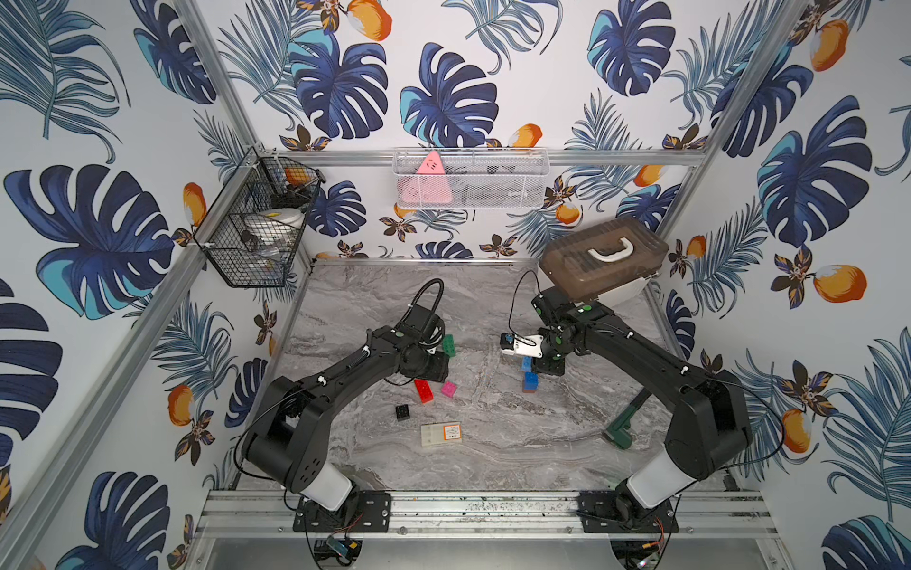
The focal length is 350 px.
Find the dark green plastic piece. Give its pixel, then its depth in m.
(618, 431), 0.857 m
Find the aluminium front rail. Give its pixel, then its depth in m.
(519, 516), 0.767 m
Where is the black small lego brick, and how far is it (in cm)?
(403, 412), 88.5 cm
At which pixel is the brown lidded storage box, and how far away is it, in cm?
(585, 263), 94.4 cm
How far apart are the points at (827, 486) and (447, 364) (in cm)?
73.5
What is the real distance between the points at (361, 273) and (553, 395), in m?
0.73
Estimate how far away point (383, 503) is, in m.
0.77
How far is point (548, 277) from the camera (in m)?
1.01
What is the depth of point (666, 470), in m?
0.55
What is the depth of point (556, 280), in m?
1.00
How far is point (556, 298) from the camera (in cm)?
70.5
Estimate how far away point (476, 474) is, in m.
0.81
